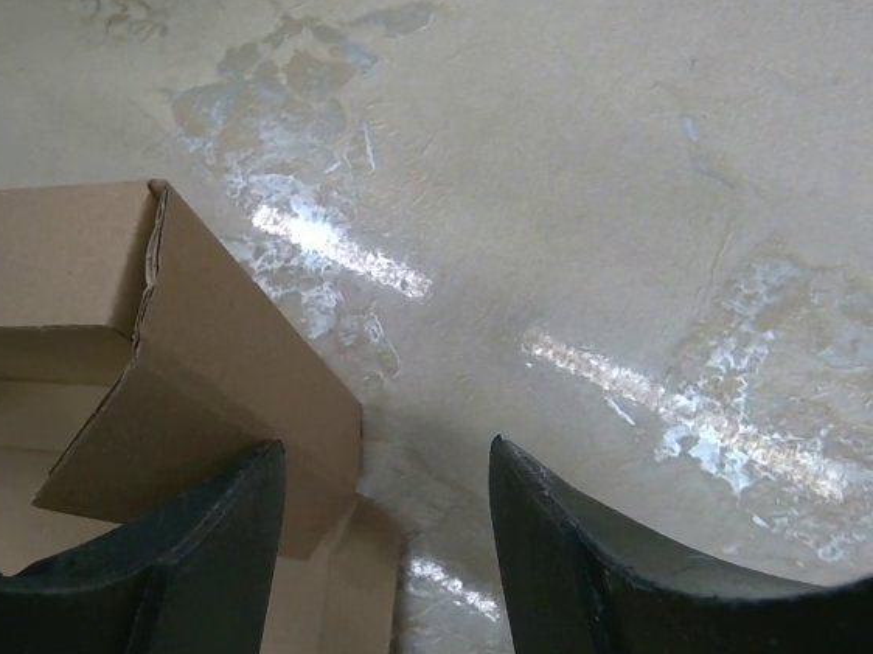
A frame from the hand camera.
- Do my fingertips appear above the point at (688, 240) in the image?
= no
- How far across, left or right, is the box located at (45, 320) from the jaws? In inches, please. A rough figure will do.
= left: 2
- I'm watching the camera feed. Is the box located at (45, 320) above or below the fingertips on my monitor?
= above
